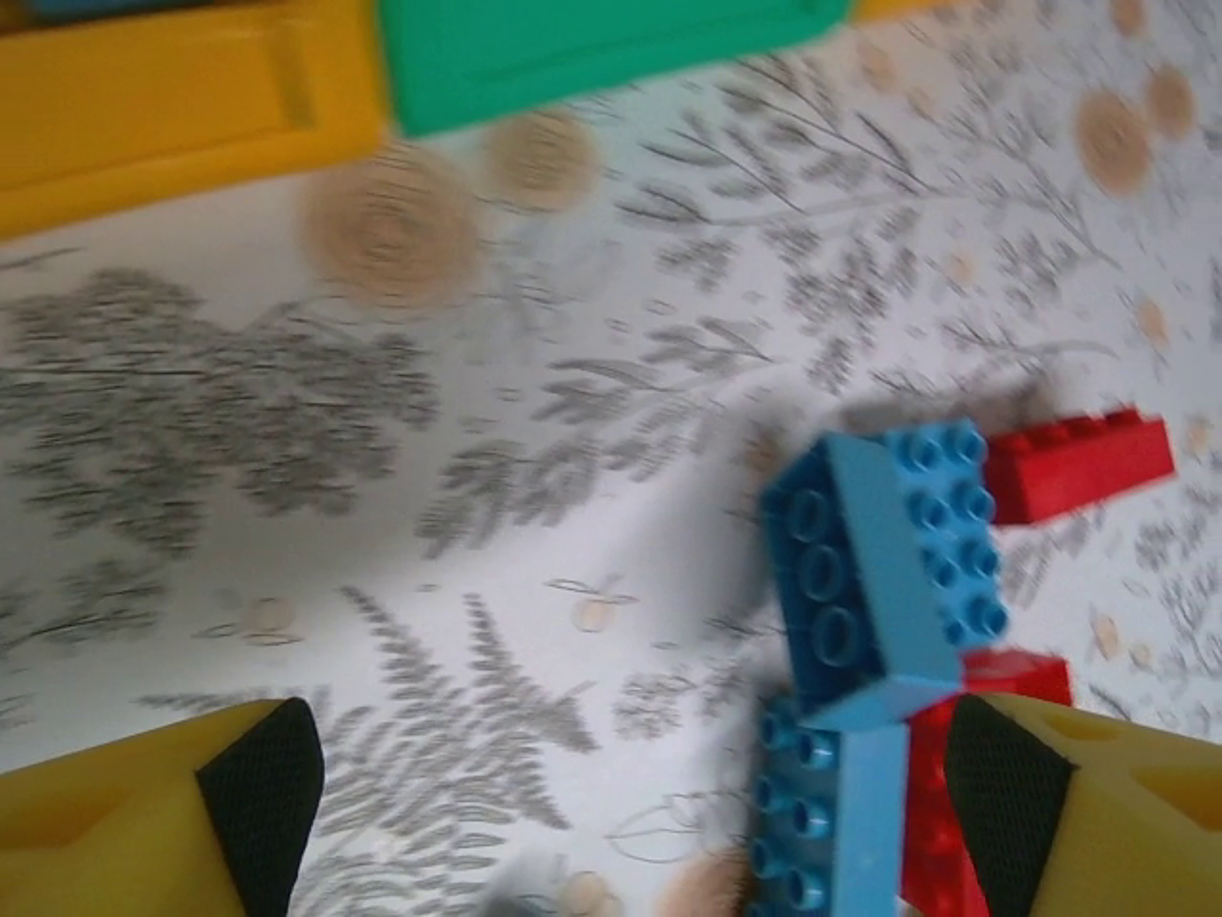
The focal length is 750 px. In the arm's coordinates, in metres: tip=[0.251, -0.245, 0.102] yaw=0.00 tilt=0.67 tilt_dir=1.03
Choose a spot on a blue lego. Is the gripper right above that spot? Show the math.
Blue lego: at (829, 788)
Where the gripper would land: (486, 646)
Gap right in the image ~ 0.076 m
Gap up in the image ~ -0.034 m
Image right, in the arm's axes = (cos(yaw), sin(yaw)) = (cos(0.00), sin(0.00)) = (1.000, 0.000)
Image up, in the arm's axes = (-sin(yaw), cos(yaw)) = (0.000, 1.000)
Move = gap right * image right + gap up * image up = 0.076 * (1.000, 0.000) + (-0.034) * (0.000, 1.000) = (0.076, -0.034) m
Goal = tip + move = (0.251, -0.245) + (0.076, -0.034) = (0.327, -0.279) m
Distance to move = sqrt(0.076**2 + (-0.034)**2) = 0.083 m
Lined up (within 0.02 m)? 0.083 >= 0.02, so no
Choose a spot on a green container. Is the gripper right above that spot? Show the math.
Green container: at (468, 62)
Where the gripper would land: (486, 646)
Gap right in the image ~ -0.014 m
Gap up in the image ~ 0.116 m
Image right, in the arm's axes = (cos(yaw), sin(yaw)) = (cos(0.00), sin(0.00)) = (1.000, 0.000)
Image up, in the arm's axes = (-sin(yaw), cos(yaw)) = (0.000, 1.000)
Move = gap right * image right + gap up * image up = -0.014 * (1.000, 0.000) + 0.116 * (0.000, 1.000) = (-0.014, 0.116) m
Goal = tip + move = (0.251, -0.245) + (-0.014, 0.116) = (0.237, -0.129) m
Distance to move = sqrt((-0.014)**2 + 0.116**2) = 0.117 m
Lined up (within 0.02 m)? 0.117 >= 0.02, so no
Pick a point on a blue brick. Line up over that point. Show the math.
Blue brick: at (940, 457)
Where the gripper would land: (486, 646)
Gap right in the image ~ 0.116 m
Gap up in the image ~ 0.045 m
Image right, in the arm's axes = (cos(yaw), sin(yaw)) = (cos(0.00), sin(0.00)) = (1.000, 0.000)
Image up, in the arm's axes = (-sin(yaw), cos(yaw)) = (0.000, 1.000)
Move = gap right * image right + gap up * image up = 0.116 * (1.000, 0.000) + 0.045 * (0.000, 1.000) = (0.116, 0.045) m
Goal = tip + move = (0.251, -0.245) + (0.116, 0.045) = (0.367, -0.200) m
Distance to move = sqrt(0.116**2 + 0.045**2) = 0.124 m
Lined up to begin with (within 0.02 m)? 0.124 >= 0.02, so no
